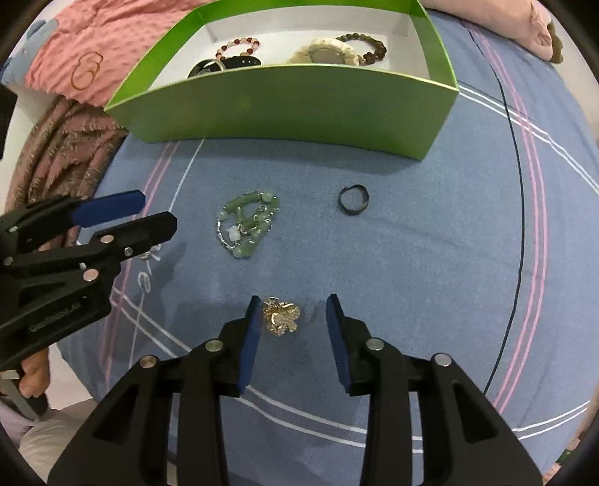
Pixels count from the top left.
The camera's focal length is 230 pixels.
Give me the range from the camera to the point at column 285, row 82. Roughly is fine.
0.10 meters.
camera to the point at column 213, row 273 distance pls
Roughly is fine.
0.16 meters.
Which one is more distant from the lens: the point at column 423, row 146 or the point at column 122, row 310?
The point at column 122, row 310.
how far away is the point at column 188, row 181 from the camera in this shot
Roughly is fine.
0.18 meters.
